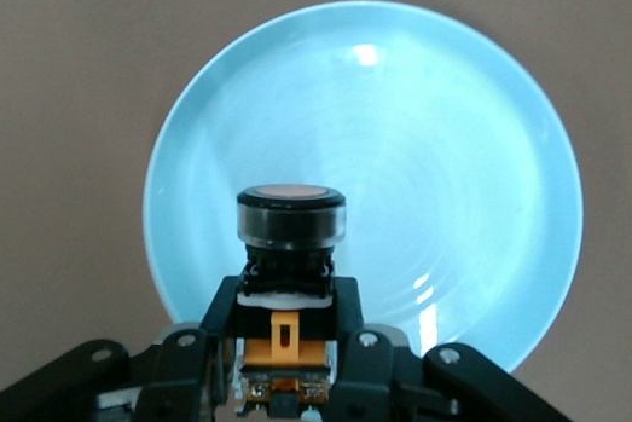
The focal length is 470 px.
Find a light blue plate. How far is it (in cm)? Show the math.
Pixel: (384, 103)
Edge pixels: (158, 142), (582, 206)
Apparent size = √((582 − 158)² + (206 − 142)²) = 429 px
True size ≈ 17.9 cm
Distance from the camera = focal length × true size / apparent size = 470 × 17.9 / 429 = 19.6 cm
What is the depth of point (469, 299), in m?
0.21
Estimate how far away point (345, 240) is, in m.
0.21
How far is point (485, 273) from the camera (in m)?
0.21
